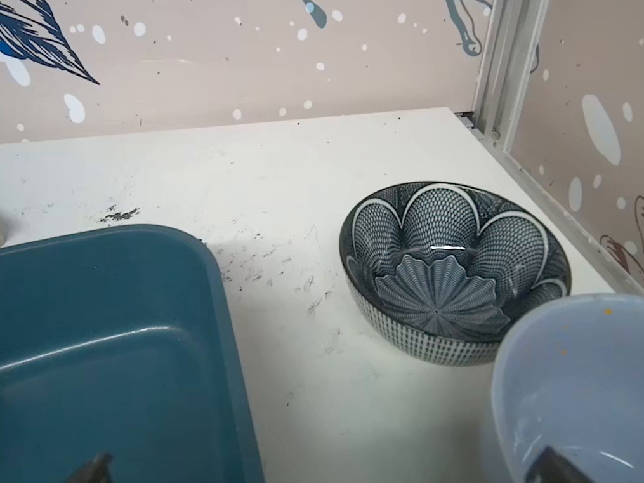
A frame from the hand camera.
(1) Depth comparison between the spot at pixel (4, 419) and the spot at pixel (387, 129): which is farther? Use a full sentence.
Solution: Looking at the spot at pixel (4, 419) and the spot at pixel (387, 129), the one further back is the spot at pixel (387, 129).
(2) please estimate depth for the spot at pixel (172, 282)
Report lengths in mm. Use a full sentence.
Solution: In this image, the depth of the spot at pixel (172, 282) is roughly 228 millimeters.
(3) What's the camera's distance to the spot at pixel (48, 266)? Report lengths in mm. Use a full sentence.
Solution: The image puts the spot at pixel (48, 266) at a depth of 214 millimeters.
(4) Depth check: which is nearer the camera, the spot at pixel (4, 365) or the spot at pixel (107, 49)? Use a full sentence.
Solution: Comparing the spot at pixel (4, 365) and the spot at pixel (107, 49), the smaller distance from the camera belongs to the spot at pixel (4, 365).
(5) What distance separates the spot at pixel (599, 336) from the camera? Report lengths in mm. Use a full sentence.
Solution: Looking through the camera, the spot at pixel (599, 336) is about 162 millimeters away.
